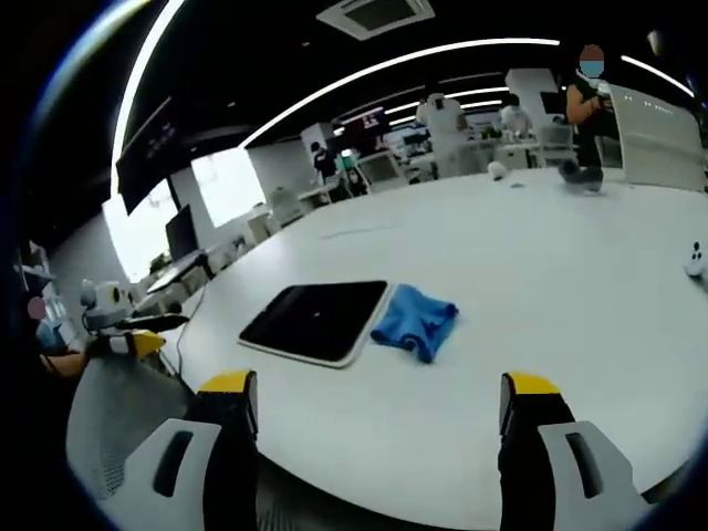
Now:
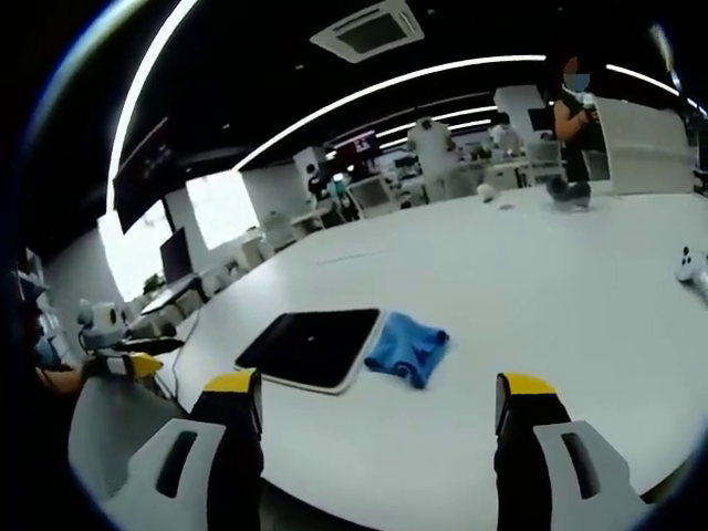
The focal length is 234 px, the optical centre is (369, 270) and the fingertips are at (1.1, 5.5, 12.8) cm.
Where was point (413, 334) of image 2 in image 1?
[421, 307]
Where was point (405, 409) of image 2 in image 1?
[411, 386]
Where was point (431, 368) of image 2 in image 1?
[440, 342]
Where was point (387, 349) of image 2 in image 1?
[394, 321]
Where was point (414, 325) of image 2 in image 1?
[423, 299]
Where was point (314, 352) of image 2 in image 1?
[320, 325]
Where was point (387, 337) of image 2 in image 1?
[394, 310]
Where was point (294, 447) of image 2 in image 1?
[295, 425]
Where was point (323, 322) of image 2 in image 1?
[329, 295]
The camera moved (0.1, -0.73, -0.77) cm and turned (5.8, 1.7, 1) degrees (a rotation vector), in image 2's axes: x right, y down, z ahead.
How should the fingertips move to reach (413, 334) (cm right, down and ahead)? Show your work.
In image 1: (421, 307)
Lens distortion: small
Corrected for the turn = (421, 307) rotated by (-5.8, -1.7, -1) degrees = (416, 331)
Parallax in x = 416 - 413 = 3 px, too small to triangulate
Depth by eye ≈ 26.1 cm
Right of the camera ≈ 5.1 cm
Down from the camera ≈ 7.4 cm
From the fingertips = (right, down, depth) - fingertips = (5.1, 7.4, 26.1) - (1.1, 5.5, 12.8) = (4.0, 1.9, 13.3) cm
Between the fingers? no
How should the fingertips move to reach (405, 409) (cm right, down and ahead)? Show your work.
In image 1: (411, 386)
Lens distortion: too large to triangulate
Depth by eye ≈ 18.7 cm
Right of the camera ≈ 3.3 cm
Down from the camera ≈ 12.8 cm
From the fingertips = (right, down, depth) - fingertips = (3.3, 12.8, 18.7) - (1.1, 5.5, 12.8) = (2.2, 7.3, 5.9) cm
Between the fingers? no
